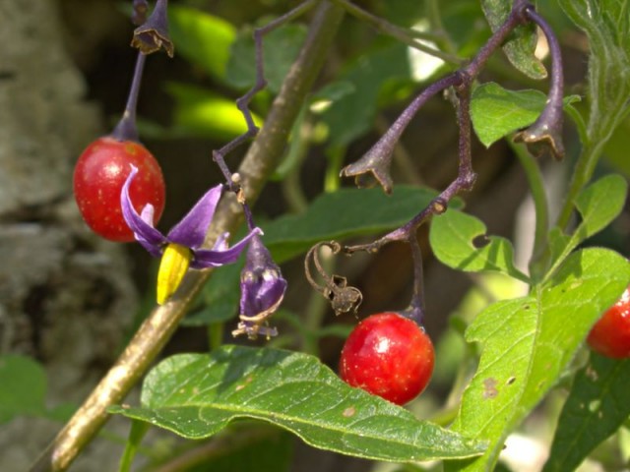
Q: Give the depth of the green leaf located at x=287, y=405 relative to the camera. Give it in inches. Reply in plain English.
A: The green leaf located at x=287, y=405 is at a depth of 5.6 in.
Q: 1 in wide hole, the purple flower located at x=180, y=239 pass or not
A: yes
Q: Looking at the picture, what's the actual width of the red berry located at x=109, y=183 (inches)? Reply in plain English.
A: The width of the red berry located at x=109, y=183 is 0.4 in.
